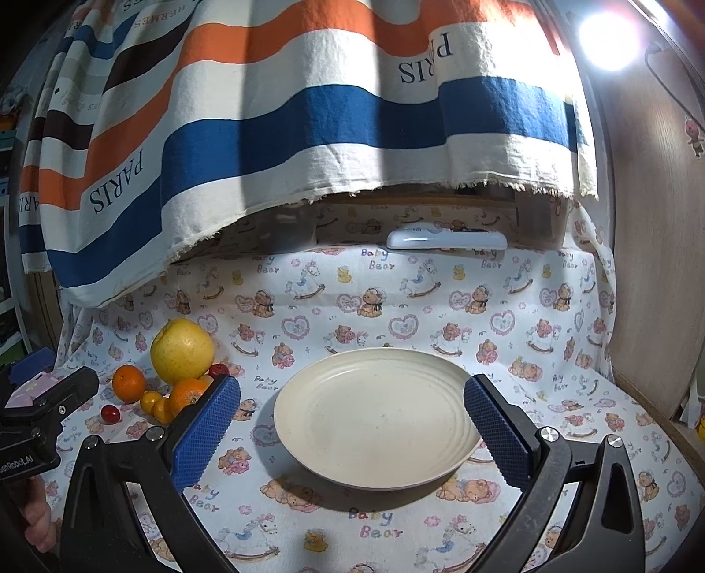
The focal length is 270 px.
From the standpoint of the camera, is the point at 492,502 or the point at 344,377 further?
the point at 344,377

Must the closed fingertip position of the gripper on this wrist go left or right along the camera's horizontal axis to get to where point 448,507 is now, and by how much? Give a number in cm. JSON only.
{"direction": "right", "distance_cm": 6.6}

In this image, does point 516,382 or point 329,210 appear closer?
point 516,382

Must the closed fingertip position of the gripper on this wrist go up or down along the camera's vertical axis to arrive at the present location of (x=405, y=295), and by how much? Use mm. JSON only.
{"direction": "up", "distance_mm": 38}

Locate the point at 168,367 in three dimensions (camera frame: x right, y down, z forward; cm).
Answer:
(-20.5, 7.8, 24.5)

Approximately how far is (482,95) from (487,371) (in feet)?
1.013

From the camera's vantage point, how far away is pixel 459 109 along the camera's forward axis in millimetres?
206

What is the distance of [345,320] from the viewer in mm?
320

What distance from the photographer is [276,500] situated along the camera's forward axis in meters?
0.152

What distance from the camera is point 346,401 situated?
259 millimetres

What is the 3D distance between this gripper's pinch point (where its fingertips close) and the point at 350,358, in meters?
0.187

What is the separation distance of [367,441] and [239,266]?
0.242m

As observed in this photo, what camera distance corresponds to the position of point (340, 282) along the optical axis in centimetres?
30.3

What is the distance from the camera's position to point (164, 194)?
19.1 cm

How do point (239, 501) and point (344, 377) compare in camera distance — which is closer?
point (239, 501)

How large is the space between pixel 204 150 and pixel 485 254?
314mm

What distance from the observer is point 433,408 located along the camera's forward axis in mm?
238

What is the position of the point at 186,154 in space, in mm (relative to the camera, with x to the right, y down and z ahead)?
(-146, -126, 180)

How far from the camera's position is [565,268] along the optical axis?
277 mm

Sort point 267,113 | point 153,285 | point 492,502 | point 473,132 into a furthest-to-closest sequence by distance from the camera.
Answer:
point 153,285 → point 267,113 → point 473,132 → point 492,502

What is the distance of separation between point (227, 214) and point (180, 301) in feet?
0.599

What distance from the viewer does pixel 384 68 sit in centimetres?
24.1

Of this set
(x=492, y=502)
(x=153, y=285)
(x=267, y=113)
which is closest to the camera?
(x=492, y=502)

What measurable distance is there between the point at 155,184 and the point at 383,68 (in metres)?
0.301

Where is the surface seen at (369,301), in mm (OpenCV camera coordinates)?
(20, 5, 310)

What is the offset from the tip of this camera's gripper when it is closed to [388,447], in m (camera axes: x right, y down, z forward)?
(0.029, 0.089, 0.071)

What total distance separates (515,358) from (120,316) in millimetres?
616
